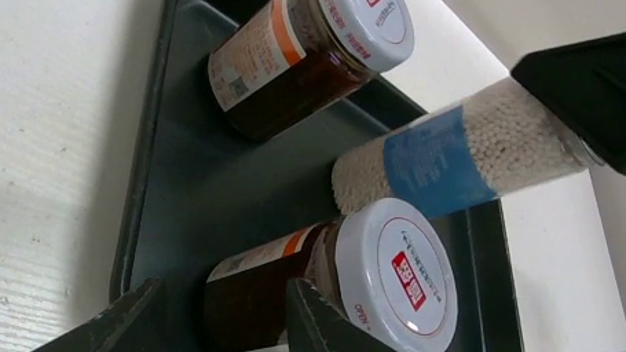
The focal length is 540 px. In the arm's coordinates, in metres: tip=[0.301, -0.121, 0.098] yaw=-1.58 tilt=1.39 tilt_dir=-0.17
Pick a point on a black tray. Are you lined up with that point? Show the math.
Black tray: pixel (213, 194)
Going straight down, the gripper lands at: (83, 344)
Offset right in the picture ≈ 0.058 m
Offset up in the picture ≈ 0.086 m
Picture right, in the arm's axes = (cos(yaw), sin(yaw)) = (cos(-1.58), sin(-1.58)) = (-0.009, -1.000)
Picture up, in the arm's axes = (-sin(yaw), cos(yaw)) = (1.000, -0.009)
Move = offset right · picture right + offset up · picture up = 0.058 · (-0.009, -1.000) + 0.086 · (1.000, -0.009) = (0.085, -0.059) m
New position = tip + move = (0.301, -0.121) + (0.085, -0.059) = (0.386, -0.180) m
Length of the move = √(0.085² + (-0.059)²) = 0.103 m
Lined up (within 0.02 m)? 0.103 ≥ 0.02, so no
